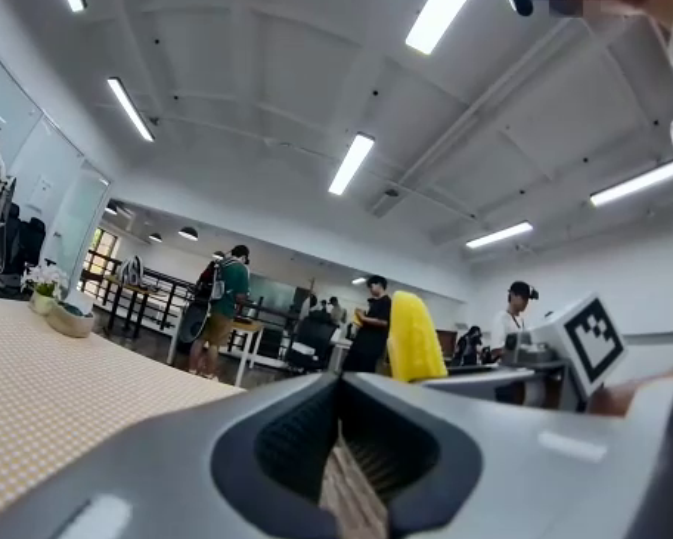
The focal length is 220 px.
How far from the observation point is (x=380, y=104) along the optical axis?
234.0 cm

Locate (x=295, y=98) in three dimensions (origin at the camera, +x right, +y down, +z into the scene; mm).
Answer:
(-539, -2314, 2518)

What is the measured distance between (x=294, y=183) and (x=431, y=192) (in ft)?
8.406

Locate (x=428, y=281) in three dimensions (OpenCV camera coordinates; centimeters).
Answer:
(201.7, 26.6, 468.4)

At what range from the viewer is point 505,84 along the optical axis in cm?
147.4

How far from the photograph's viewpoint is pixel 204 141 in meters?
3.606

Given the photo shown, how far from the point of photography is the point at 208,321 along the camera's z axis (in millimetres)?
2008

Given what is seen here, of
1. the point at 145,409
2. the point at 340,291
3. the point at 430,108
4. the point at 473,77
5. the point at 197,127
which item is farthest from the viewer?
the point at 340,291

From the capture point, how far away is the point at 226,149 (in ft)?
12.470

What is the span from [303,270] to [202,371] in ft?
12.449

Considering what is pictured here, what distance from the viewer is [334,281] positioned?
5.849m

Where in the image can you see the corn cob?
(418, 338)

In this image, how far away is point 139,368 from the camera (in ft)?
1.881

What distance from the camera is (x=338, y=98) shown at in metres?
2.410

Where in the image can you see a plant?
[46, 284]

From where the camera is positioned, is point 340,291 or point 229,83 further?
point 340,291

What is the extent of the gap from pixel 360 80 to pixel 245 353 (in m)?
3.459

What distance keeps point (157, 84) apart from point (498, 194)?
5.546 m

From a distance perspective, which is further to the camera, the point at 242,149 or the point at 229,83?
the point at 242,149
